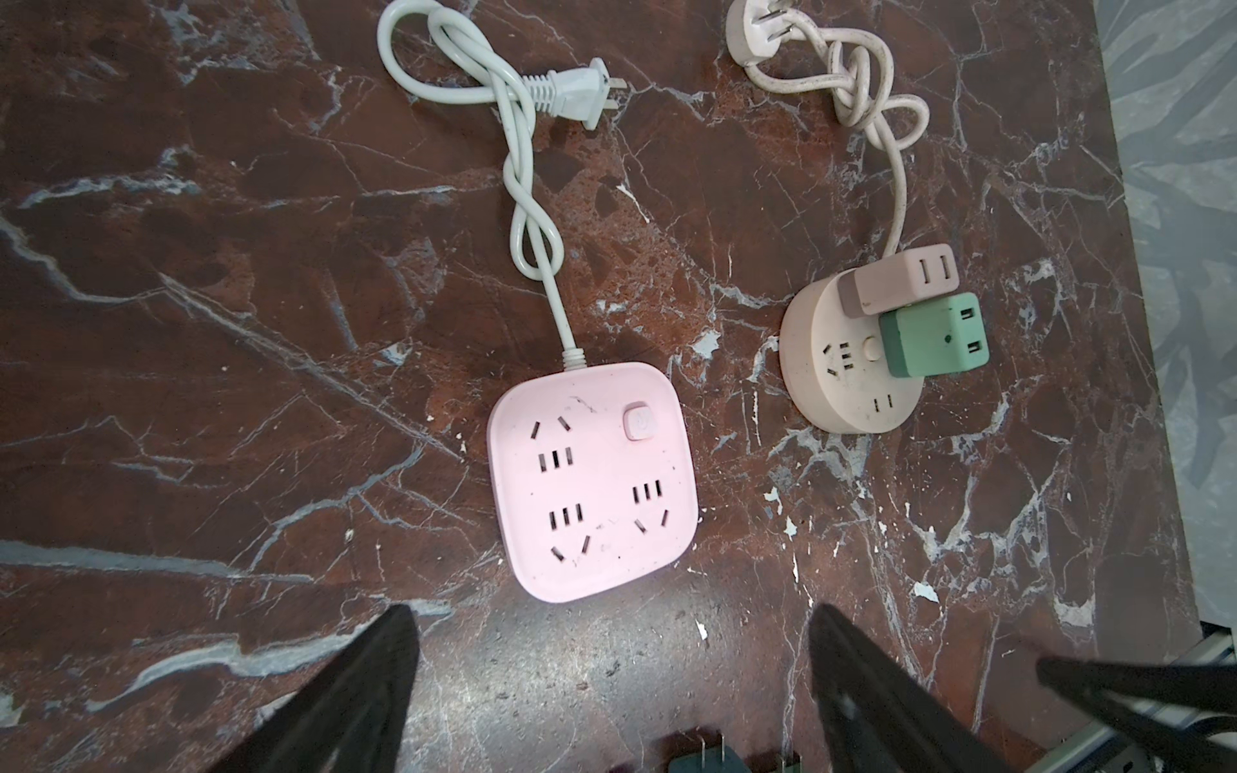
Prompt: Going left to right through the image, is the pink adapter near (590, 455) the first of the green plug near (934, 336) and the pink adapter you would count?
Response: yes

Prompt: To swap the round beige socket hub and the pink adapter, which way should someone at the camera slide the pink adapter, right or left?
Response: right

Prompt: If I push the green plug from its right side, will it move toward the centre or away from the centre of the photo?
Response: toward the centre

